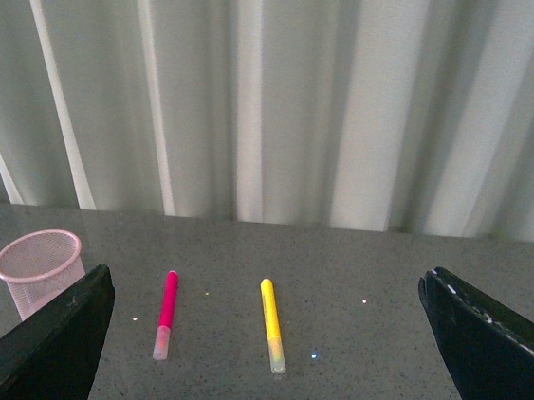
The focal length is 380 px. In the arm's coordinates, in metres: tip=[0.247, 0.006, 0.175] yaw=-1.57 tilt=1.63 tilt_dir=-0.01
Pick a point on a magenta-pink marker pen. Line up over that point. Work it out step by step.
Magenta-pink marker pen: at (167, 325)
Going straight down, the gripper lands: below the picture
Gap right in the picture ≈ -0.090 m
Gap up in the picture ≈ 0.249 m
Picture right, in the arm's axes = (cos(yaw), sin(yaw)) = (cos(-1.57), sin(-1.57)) = (0.001, -1.000)
Picture up, in the arm's axes = (-sin(yaw), cos(yaw)) = (1.000, 0.001)
Move = gap right × picture right + gap up × picture up = -0.090 × (0.001, -1.000) + 0.249 × (1.000, 0.001) = (0.249, 0.090) m
New position = tip + move = (0.247, 0.006) + (0.249, 0.090) = (0.496, 0.096) m
Length of the move = √(0.249² + 0.090²) = 0.265 m
Lined up before the move (within 0.02 m)? 0.265 ≥ 0.02, so no
